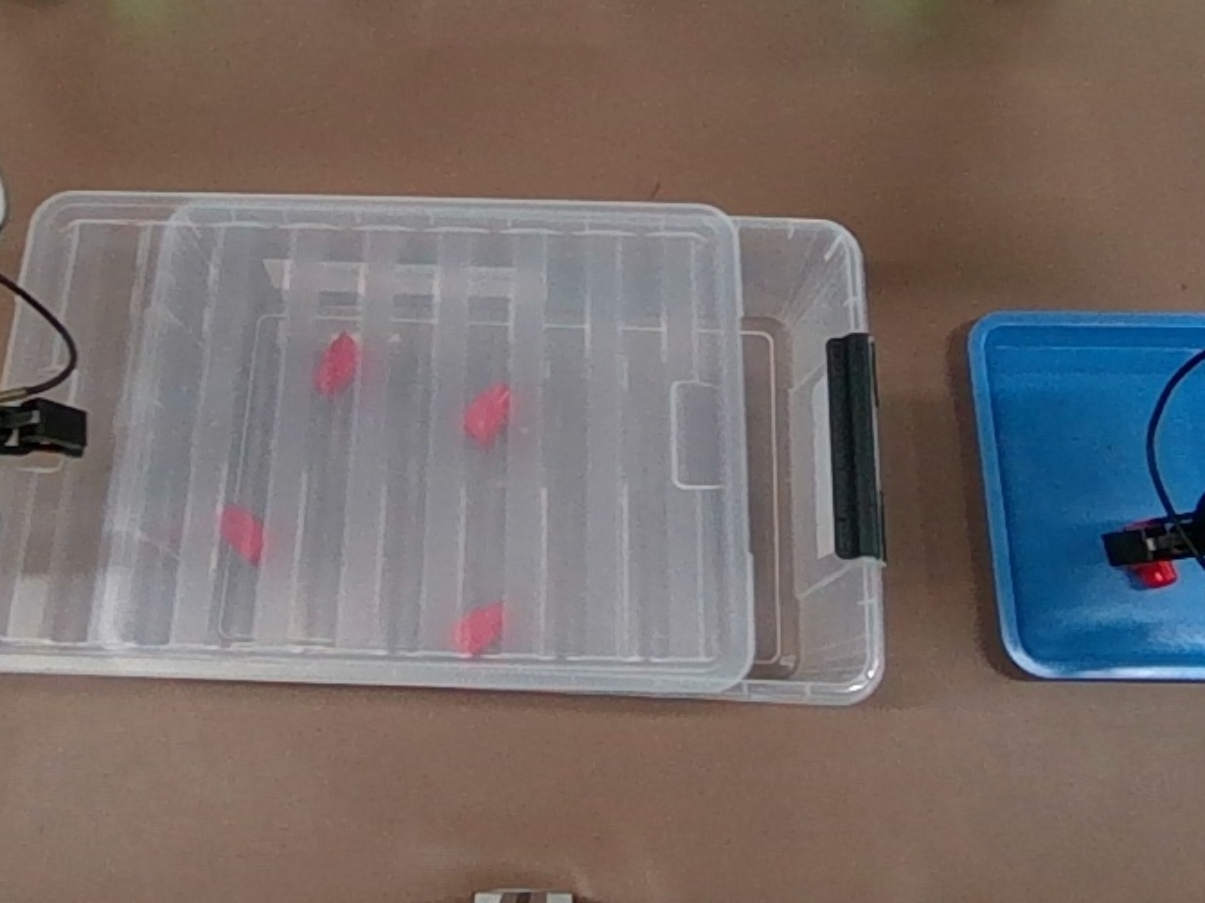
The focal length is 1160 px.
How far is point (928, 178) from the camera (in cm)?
120.2
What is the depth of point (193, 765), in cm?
101.6
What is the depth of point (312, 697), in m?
1.036
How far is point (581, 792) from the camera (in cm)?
100.3
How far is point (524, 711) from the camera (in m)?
1.025
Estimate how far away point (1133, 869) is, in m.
0.971
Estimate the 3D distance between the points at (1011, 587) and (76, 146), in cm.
102.4
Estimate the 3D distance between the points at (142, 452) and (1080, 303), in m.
0.897
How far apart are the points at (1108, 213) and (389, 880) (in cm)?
94.9
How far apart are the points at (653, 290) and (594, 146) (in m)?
0.318
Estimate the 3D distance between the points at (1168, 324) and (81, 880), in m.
1.114
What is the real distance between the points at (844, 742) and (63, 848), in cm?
68.1
